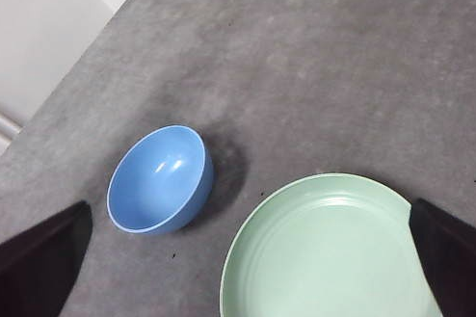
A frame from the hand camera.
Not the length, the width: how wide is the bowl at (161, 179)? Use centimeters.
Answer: 13.2 cm.
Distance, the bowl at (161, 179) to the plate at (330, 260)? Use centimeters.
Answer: 24.9 cm.
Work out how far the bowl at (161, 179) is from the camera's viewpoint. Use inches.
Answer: 22.0 in.
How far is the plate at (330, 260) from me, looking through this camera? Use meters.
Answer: 0.403 m.
